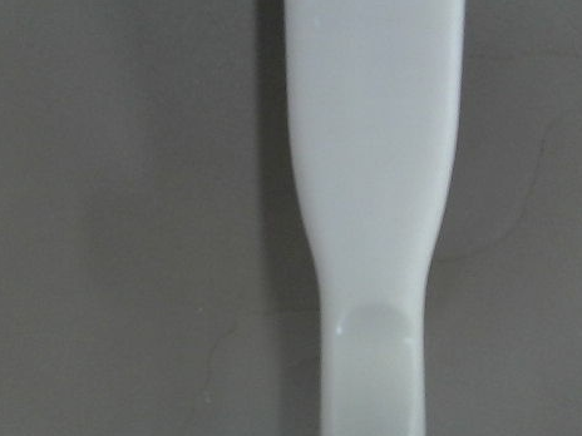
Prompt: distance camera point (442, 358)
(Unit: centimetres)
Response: 20.7 cm

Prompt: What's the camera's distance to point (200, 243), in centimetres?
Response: 20.0 cm

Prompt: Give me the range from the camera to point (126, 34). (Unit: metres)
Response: 0.190 m

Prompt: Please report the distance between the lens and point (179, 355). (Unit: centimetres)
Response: 20.6 cm

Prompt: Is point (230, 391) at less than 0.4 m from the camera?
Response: yep

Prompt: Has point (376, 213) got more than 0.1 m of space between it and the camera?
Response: yep

